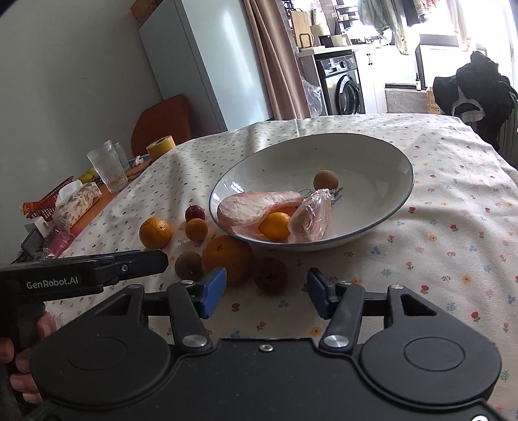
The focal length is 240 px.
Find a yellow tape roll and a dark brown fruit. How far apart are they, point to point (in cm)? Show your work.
Yellow tape roll: pixel (161, 147), depth ≈ 58.8 cm
Dark brown fruit: pixel (269, 275), depth ≈ 17.1 cm
Offset across the image ≈ 35.9 cm
Depth offset = 58.8 - 17.1 = 41.7 cm
Total distance = √(offset across the image² + depth offset²) = √(35.9² + 41.7²) = 55.0 cm
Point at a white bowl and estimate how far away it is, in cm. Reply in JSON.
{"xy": [382, 152], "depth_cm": 23.8}
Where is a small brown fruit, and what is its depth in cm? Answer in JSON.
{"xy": [325, 180], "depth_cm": 24.2}
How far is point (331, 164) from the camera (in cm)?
28.7
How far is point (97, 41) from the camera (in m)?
0.86
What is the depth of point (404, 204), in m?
0.21
